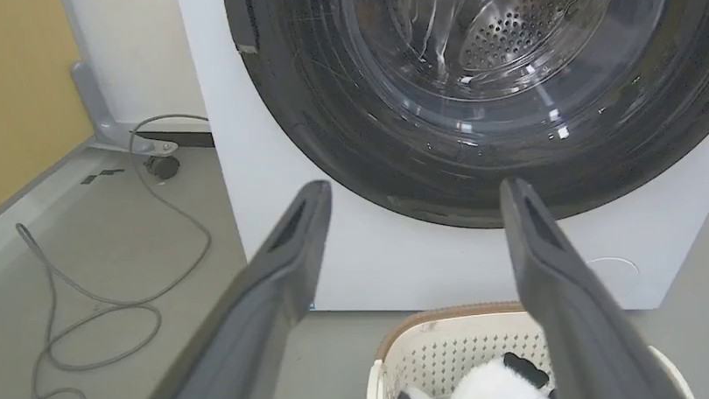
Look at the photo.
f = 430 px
What's the length of the vector from pixel [691, 368] to pixel [184, 70] in inches? -> About 44.8 inches
Range to pixel [166, 269] in inches? -> About 32.6 inches
Tell me the distance from the viewpoint to pixel [184, 70]. I need it in inches. -> About 41.0 inches
distance camera pixel [59, 229]
I need it in inches. -> About 37.5 inches
Need depth of pixel [693, 342] from the camera. I need it in inches. -> About 23.1 inches
Nearer to camera: pixel [38, 350], or pixel [271, 159]? -> Pixel [271, 159]
